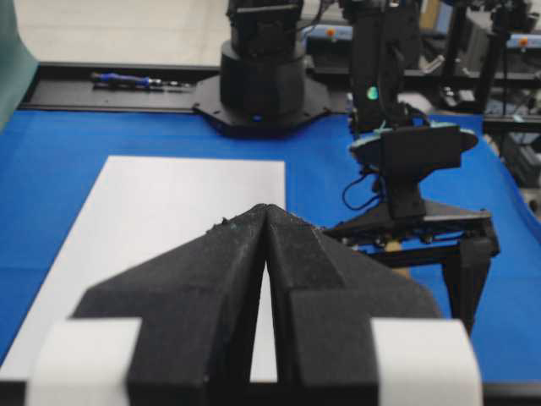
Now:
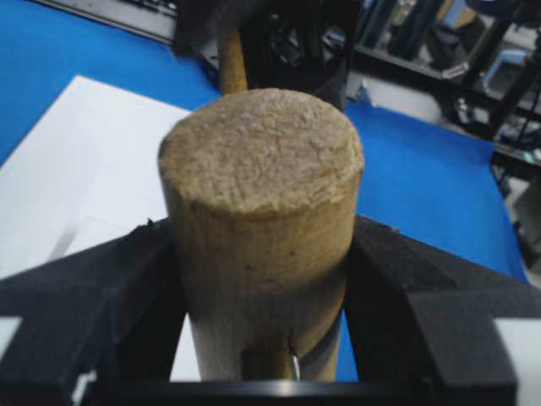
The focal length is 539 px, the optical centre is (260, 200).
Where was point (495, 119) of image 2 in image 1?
[479, 94]
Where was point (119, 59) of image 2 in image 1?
[141, 135]
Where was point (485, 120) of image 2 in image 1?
[471, 98]
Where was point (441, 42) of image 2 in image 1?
[436, 49]
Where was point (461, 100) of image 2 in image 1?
[447, 88]
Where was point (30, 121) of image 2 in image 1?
[82, 198]
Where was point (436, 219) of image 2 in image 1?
[441, 189]
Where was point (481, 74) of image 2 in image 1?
[457, 60]
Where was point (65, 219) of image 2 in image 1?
[127, 261]
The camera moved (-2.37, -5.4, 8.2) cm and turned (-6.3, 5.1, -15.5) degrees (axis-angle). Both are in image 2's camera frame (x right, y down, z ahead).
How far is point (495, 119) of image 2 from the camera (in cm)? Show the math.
Match in image 1: (479, 94)
Lens distortion: small
Without the rotation = (479, 94) rotated by (6.3, -5.1, 15.5) degrees = (457, 92)
Parallax in x = 457 - 495 = -38 px
Pixels from centre = 457 - 260 = 197 px
Depth = (focal length * move right - pixels from centre * move ahead) / parallax = (539 * (-2.37) - 197 * 8.2) / (-38) = (-1277.43 - 1615.4) / (-38) = -2892.83 / (-38) = 76.1 cm
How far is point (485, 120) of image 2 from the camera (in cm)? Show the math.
Match in image 1: (471, 98)
Lens distortion: small
Without the rotation = (471, 98) rotated by (6.3, -5.1, 15.5) degrees = (449, 94)
Parallax in x = 449 - 485 = -36 px
Pixels from centre = 449 - 260 = 189 px
Depth = (focal length * move right - pixels from centre * move ahead) / parallax = (539 * (-2.37) - 189 * 8.2) / (-36) = (-1277.43 - 1549.8) / (-36) = -2827.23 / (-36) = 78.5 cm
